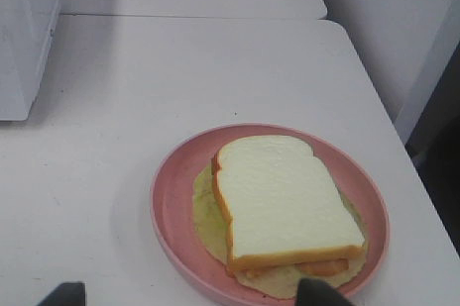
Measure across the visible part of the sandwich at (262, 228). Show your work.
Actual size: about 12.0 cm
Edges: (218, 259), (333, 181)
Size in pixels = sqrt((333 - 218)^2 + (259 - 181)^2) = 139 px
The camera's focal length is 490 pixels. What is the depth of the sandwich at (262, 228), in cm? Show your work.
Depth = focal length * actual size / size in pixels = 490 * 12.0 / 139 = 42.3 cm
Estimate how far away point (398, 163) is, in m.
0.522
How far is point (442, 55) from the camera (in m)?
0.539
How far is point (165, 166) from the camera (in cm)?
45.9
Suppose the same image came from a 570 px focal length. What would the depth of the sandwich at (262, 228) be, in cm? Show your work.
Depth = focal length * actual size / size in pixels = 570 * 12.0 / 139 = 49.2 cm
